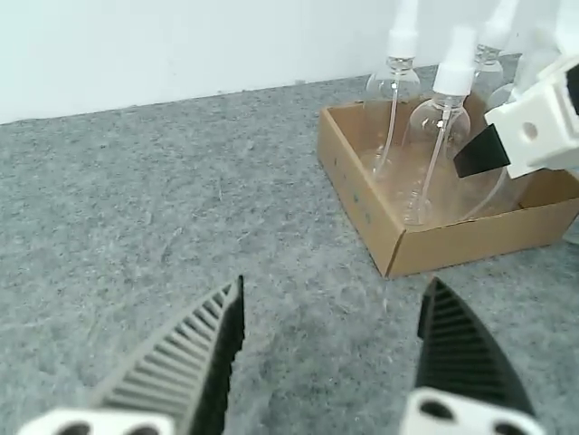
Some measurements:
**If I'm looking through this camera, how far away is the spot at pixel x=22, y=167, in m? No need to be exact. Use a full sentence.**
Seen from the camera, the spot at pixel x=22, y=167 lies at a depth of 0.33m.

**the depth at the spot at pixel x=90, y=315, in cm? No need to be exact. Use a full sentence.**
The z-distance from the camera to the spot at pixel x=90, y=315 is 24cm.

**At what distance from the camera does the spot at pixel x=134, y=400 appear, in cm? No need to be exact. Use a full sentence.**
Measured from the camera, the spot at pixel x=134, y=400 is 8cm away.

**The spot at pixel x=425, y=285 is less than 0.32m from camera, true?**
yes

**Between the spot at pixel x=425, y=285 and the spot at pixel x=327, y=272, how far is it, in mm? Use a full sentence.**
Taking depth into account, the spot at pixel x=327, y=272 and the spot at pixel x=425, y=285 are 62mm apart.

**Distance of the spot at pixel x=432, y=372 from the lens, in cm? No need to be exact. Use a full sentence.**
The distance from the camera to the spot at pixel x=432, y=372 is 9cm.

